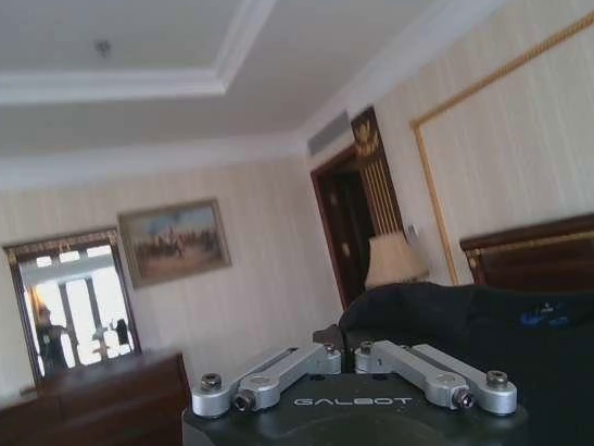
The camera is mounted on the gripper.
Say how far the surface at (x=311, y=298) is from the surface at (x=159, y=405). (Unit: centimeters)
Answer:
160.5 cm.
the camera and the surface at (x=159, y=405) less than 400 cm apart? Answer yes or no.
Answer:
Yes.
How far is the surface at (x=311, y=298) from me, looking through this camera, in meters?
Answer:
3.942 m.
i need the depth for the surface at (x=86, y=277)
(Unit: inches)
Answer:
126.2 in.
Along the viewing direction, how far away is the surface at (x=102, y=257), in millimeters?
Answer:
3274 mm.
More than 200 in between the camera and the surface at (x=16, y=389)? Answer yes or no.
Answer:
No.
